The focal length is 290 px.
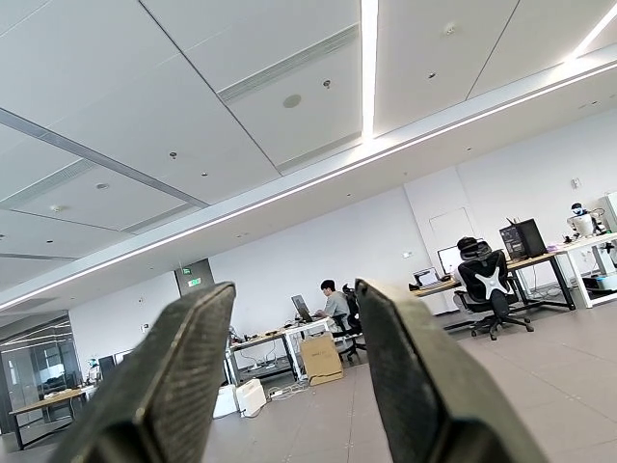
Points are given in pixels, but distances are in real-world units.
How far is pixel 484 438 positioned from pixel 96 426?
6.8 centimetres

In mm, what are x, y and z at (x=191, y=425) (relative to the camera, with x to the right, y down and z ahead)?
(-25, 37, 65)

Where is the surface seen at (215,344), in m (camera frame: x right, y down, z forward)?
(-0.024, 0.023, 0.079)

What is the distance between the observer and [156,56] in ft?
5.222

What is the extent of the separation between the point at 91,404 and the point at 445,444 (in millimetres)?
67

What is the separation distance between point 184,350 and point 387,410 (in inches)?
2.00

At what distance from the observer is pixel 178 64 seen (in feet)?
5.495

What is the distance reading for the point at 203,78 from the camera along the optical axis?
181.2 centimetres

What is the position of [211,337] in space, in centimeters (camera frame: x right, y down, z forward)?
(-2.4, 2.1, 7.7)

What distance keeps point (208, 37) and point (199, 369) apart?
2.008 metres

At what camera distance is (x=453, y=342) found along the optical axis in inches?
2.56

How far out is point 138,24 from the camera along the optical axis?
1.412m

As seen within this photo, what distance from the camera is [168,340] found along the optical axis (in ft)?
0.211

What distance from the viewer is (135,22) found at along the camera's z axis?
140.0cm

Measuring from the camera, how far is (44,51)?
54.22 inches

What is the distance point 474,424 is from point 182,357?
58 mm

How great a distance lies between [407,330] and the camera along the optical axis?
0.065m
